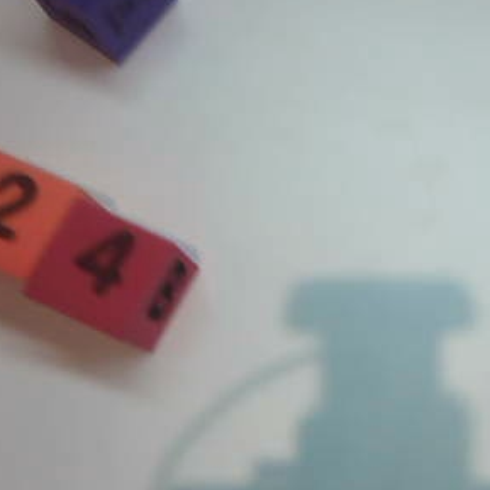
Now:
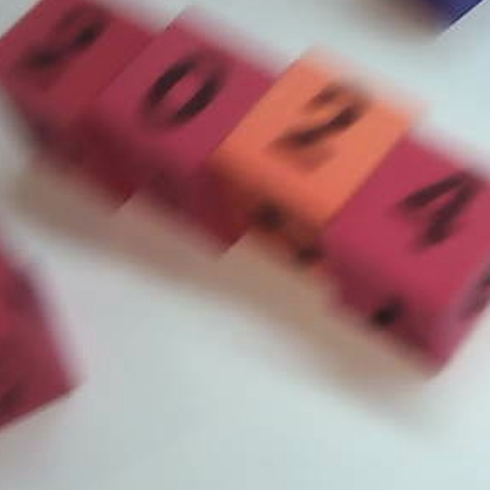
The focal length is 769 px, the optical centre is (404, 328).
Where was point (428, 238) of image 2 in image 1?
[105, 281]
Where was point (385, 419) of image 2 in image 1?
[116, 391]
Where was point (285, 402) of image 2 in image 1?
[42, 390]
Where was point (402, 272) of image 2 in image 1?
[87, 312]
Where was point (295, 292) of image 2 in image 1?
[34, 304]
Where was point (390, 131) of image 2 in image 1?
[63, 200]
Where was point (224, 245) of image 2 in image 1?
out of view
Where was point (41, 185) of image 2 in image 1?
out of view
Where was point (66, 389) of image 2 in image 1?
out of view
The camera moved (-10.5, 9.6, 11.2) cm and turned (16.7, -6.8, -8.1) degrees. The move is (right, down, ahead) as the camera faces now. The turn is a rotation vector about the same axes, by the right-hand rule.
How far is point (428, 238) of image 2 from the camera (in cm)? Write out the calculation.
Match in image 1: (105, 281)
Lens distortion: small
Corrected for the turn = (105, 281) rotated by (-16.7, 6.8, 8.1) degrees = (196, 470)
Disparity in x = 196 - 428 = -232 px
Pixels from centre = 196 - 404 = -208 px
Depth = (focal length · move right - pixels from centre · move ahead) / disparity = (769 · (-10.5) - (-208) · 11.2) / (-232) = (-8074.5 - (-2329.6)) / (-232) = -5744.9 / (-232) = 24.8 cm
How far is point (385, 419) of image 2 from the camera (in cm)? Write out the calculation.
Match in image 1: (116, 391)
Lens distortion: small
Corrected for the turn = (116, 391) rotated by (-16.7, 6.8, 8.1) degrees = (180, 584)
Disparity in x = 180 - 385 = -205 px
Pixels from centre = 180 - 404 = -224 px
Depth = (focal length · move right - pixels from centre · move ahead) / disparity = (769 · (-10.5) - (-224) · 11.2) / (-205) = (-8074.5 - (-2508.8)) / (-205) = -5565.7 / (-205) = 27.1 cm
